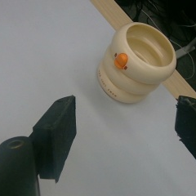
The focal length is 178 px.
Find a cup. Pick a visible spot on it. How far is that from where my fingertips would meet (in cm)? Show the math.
Where the fingertips would meet: at (123, 108), depth ~ 11.2 cm
Cup: at (137, 61), depth ~ 22.9 cm
Forward = object depth - fingertip depth = 22.9 - 11.2 = 11.7 cm
Right of the fingertips ~ 2.7 cm
Down from the fingertips ~ -5.3 cm
Straight-line distance = sqrt(forward**2 + right**2 + down**2) = sqrt(11.7**2 + 2.7**2 + (-5.3)**2) = 13.1 cm
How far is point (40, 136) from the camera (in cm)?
6.7
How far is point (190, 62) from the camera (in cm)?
155.3
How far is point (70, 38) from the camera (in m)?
0.33
